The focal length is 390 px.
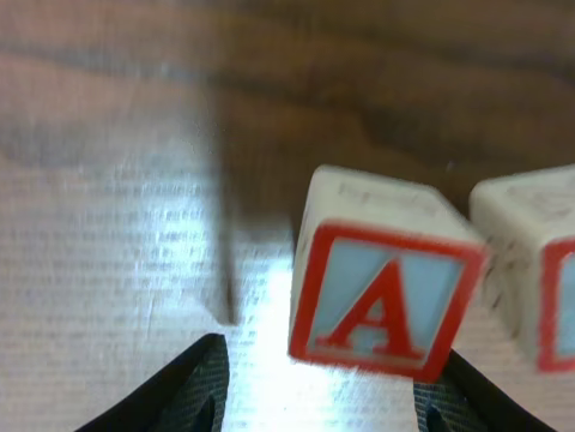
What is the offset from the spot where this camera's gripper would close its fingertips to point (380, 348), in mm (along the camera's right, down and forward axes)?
(10, -11, -29)

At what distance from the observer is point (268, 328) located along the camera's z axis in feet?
0.347

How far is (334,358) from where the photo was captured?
68 millimetres

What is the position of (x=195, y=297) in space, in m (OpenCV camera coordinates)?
(-0.023, 0.021, 0.103)

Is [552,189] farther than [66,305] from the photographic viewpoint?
No

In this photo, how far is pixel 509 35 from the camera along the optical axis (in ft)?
0.248

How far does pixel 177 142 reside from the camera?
0.088 m

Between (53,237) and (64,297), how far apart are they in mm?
17

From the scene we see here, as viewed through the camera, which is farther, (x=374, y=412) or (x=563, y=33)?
(x=374, y=412)

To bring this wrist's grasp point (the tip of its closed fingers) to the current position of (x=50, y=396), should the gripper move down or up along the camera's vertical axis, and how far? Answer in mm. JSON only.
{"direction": "down", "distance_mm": 19}

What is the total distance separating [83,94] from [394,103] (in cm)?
6.6

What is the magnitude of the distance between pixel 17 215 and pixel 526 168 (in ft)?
0.393

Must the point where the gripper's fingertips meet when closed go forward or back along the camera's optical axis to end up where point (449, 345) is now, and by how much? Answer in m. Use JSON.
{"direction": "back", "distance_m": 0.029}

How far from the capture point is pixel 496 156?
85 mm

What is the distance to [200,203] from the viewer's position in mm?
93

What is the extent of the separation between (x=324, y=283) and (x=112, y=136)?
5.8 cm

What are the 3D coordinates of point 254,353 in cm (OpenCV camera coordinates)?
(-0.9, 3.8, 10.9)

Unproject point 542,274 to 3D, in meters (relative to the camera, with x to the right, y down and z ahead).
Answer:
(0.042, 0.010, 0.061)

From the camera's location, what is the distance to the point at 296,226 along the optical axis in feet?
0.308

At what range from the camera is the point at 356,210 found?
0.212 feet

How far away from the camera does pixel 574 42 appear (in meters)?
0.075

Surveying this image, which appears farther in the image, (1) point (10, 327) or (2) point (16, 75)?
(1) point (10, 327)

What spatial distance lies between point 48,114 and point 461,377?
0.099 meters

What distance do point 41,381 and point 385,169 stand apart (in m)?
0.113

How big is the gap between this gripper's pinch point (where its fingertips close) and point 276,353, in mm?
17
